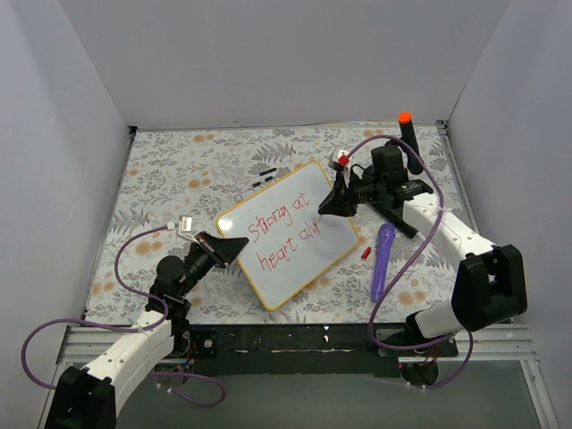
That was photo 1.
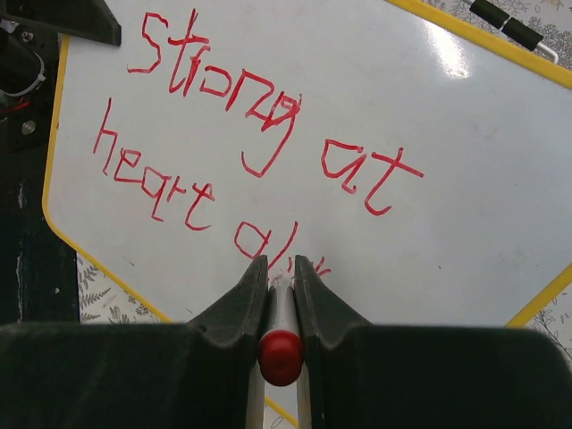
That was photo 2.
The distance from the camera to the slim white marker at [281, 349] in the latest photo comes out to 3.1 inches.
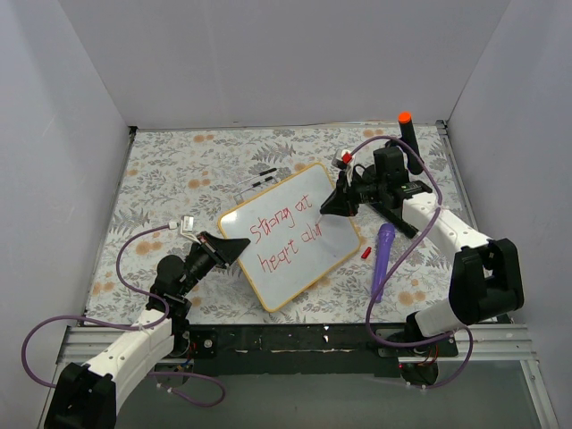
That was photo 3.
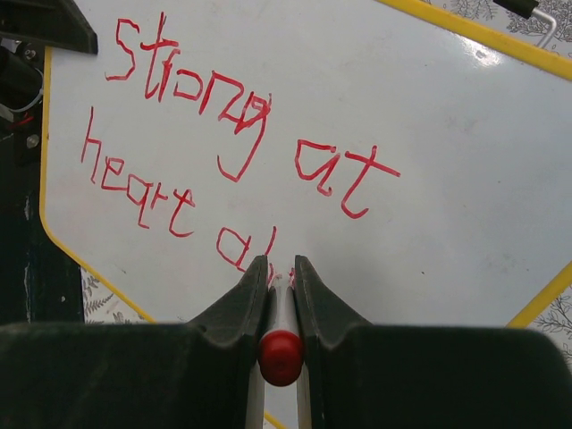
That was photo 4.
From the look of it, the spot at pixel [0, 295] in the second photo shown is 14.8 inches from the camera.
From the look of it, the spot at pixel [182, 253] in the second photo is 10.2 inches from the camera.
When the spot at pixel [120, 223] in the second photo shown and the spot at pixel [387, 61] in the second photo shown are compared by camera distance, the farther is the spot at pixel [120, 223] in the second photo shown.
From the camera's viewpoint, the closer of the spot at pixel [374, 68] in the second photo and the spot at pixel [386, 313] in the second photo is the spot at pixel [374, 68] in the second photo.
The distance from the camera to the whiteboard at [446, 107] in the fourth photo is 6.0 inches.
